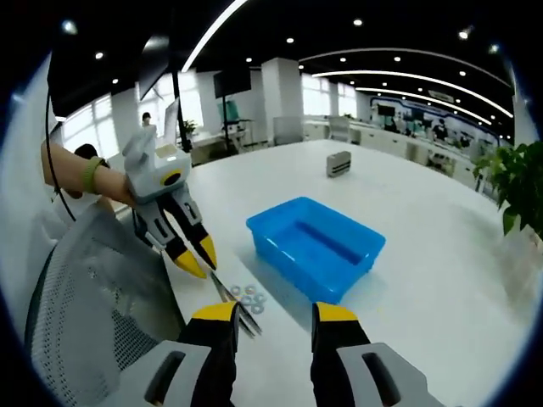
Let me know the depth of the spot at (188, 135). 102in
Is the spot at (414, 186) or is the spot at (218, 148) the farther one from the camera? The spot at (218, 148)
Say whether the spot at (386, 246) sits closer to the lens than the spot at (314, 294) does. No
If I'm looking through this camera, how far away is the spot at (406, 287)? 7in
